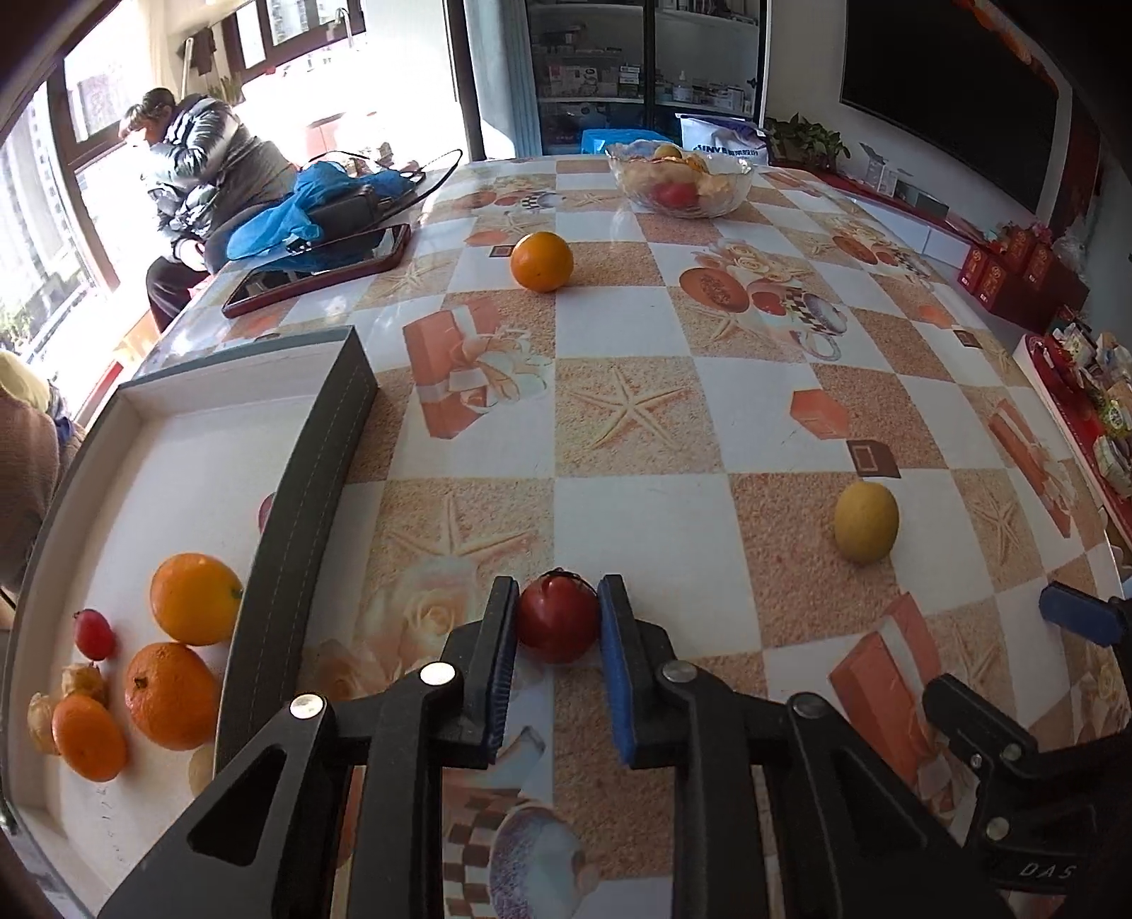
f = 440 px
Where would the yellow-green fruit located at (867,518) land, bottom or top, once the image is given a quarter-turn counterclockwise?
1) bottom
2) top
2) top

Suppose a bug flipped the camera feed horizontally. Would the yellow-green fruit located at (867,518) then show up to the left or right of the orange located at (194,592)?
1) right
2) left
2) left

